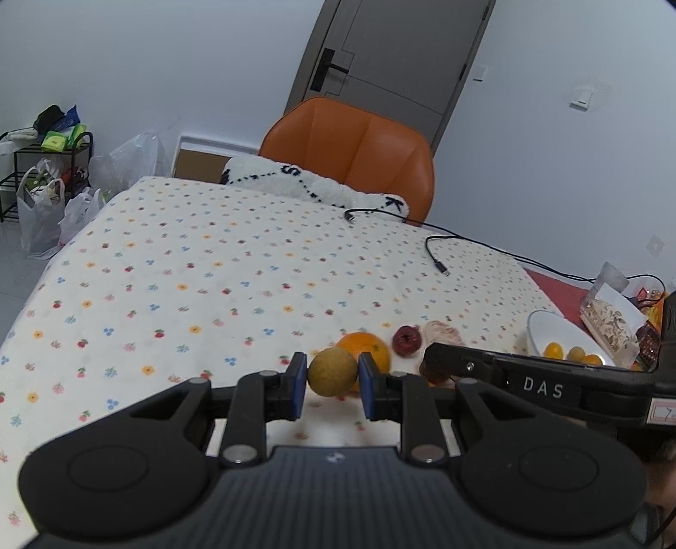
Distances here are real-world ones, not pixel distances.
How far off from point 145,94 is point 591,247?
2.014m

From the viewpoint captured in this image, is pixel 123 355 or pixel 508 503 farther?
pixel 123 355

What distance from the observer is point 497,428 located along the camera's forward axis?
63 mm

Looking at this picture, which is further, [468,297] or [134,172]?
[134,172]

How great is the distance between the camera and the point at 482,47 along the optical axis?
136.5 cm

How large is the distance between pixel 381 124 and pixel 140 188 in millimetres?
709

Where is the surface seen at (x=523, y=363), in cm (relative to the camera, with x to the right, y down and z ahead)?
(8.6, 4.0, 12.6)

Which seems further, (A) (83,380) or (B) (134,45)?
(B) (134,45)

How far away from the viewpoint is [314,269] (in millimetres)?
327

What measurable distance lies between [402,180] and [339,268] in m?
0.575

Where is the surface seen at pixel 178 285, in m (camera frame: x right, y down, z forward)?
(-0.129, 0.008, 0.239)

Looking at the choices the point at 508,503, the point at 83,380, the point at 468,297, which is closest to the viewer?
the point at 508,503

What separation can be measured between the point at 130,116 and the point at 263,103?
2.317 feet

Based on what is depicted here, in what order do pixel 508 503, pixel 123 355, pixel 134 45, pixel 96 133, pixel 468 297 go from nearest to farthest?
1. pixel 508 503
2. pixel 123 355
3. pixel 468 297
4. pixel 134 45
5. pixel 96 133

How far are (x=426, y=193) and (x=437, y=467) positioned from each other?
2.669 ft

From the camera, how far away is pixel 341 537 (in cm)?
3.7

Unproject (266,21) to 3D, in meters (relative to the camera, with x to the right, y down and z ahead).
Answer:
(-0.338, -1.219, 1.162)

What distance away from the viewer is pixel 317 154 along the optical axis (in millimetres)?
843

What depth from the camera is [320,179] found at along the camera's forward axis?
30.92 inches

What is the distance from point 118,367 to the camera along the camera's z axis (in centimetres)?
15.7

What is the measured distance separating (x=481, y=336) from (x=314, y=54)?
1.531 metres

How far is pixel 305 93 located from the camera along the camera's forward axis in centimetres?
142.0

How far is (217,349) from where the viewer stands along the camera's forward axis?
0.202 meters
